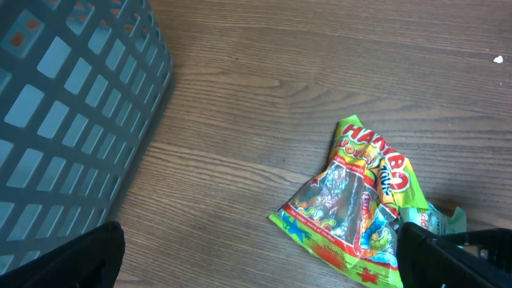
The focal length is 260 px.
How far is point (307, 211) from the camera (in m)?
0.277
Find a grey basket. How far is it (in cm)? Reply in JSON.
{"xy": [86, 64], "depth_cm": 19.7}
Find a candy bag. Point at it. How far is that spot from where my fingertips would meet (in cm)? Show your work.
Where the fingertips would meet: pixel (254, 236), depth ≈ 9.5 cm
Candy bag: pixel (338, 216), depth ≈ 26.7 cm
Ahead = object depth - fingertip depth = 26.7 - 9.5 = 17.2 cm
Right of the fingertips ≈ 8.5 cm
Down from the fingertips ≈ 4.0 cm
Straight-line distance = √(ahead² + right² + down²) = √(17.2² + 8.5² + 4.0²) = 19.6 cm
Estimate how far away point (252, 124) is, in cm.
34.6
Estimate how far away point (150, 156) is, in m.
0.346
